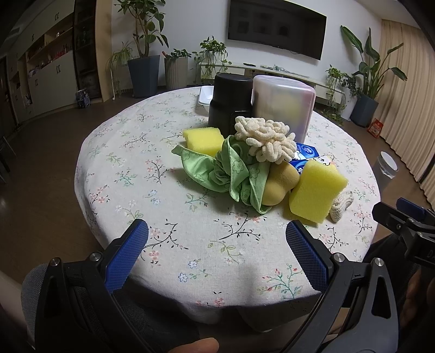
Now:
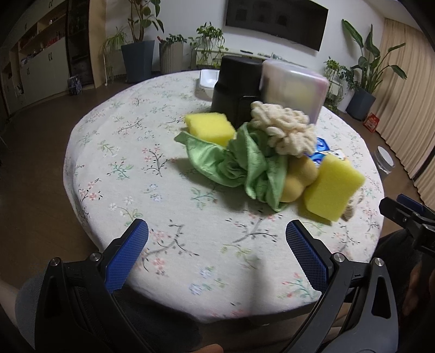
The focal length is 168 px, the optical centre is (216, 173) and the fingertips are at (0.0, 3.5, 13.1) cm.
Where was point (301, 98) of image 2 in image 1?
[288, 110]
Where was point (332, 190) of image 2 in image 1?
[313, 193]
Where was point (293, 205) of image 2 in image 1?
[278, 208]
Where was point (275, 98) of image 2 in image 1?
[263, 112]
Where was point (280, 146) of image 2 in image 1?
[259, 154]
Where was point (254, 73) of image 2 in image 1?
[245, 89]
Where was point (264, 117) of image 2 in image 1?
[243, 130]
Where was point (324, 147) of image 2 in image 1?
[313, 154]
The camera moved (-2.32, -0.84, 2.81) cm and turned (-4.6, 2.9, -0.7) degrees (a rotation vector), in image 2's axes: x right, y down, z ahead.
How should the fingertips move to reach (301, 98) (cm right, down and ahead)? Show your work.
Match in image 1: (288, 110)
Lens distortion: too large to triangulate
Estimated depth ≈ 21.9 cm
Right of the camera ≈ 13.3 cm
Down from the camera ≈ -11.7 cm
From the fingertips = (right, down, depth) − fingertips = (13.3, -11.7, 21.9) − (0.0, 3.5, 13.1) = (13.3, -15.2, 8.8) cm
Is that point where the fingertips would close? no
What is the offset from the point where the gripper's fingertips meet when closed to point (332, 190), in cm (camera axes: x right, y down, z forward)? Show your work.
Match in image 1: (313, 193)
Lens distortion: too large to triangulate
Estimated depth ≈ 15.3 cm
Right of the camera ≈ 12.8 cm
Down from the camera ≈ 1.8 cm
From the fingertips = (right, down, depth) − fingertips = (12.8, 1.8, 15.3) − (0.0, 3.5, 13.1) = (12.8, -1.7, 2.2) cm
Is that point where the fingertips would close? no
